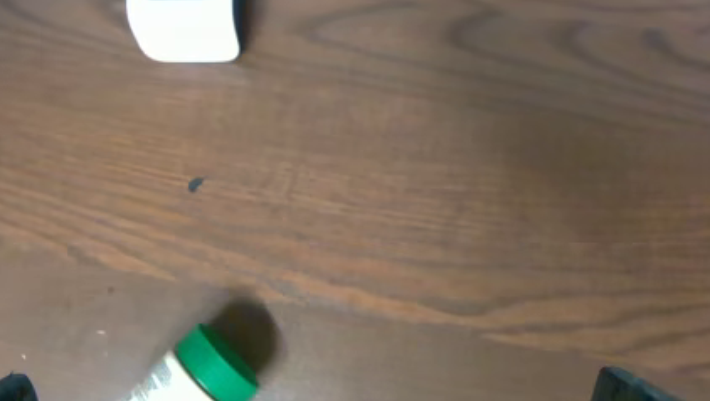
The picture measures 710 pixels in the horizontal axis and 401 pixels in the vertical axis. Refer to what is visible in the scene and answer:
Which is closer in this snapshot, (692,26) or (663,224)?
(663,224)

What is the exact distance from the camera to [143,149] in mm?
471

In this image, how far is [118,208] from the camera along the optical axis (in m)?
0.456

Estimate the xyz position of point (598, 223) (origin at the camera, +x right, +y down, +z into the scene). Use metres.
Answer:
(0.192, 0.019, 0.453)

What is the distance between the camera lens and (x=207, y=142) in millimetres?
472

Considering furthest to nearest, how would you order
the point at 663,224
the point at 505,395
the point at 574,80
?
the point at 574,80 > the point at 663,224 > the point at 505,395

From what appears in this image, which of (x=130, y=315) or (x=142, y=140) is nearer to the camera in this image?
(x=130, y=315)

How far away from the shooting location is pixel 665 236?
451 millimetres

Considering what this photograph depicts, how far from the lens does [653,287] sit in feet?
1.443

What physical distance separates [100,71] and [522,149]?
0.384 meters

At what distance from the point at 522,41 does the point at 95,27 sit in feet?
1.292

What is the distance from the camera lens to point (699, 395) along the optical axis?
1.371ft

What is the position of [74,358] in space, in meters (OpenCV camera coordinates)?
(-0.229, 0.129, 0.421)

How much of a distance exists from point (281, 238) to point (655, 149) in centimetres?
31.5

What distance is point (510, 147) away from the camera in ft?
1.545

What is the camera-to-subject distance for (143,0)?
1.434 ft

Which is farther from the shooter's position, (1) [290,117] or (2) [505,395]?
(1) [290,117]

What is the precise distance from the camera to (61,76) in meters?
0.490

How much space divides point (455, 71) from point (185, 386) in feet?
1.109

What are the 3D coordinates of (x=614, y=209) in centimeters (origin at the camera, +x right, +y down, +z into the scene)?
(20.7, 0.8, 45.7)

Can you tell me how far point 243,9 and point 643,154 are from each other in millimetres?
370

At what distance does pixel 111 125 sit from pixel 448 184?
0.988 ft

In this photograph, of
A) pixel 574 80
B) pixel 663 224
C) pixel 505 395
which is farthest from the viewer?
pixel 574 80
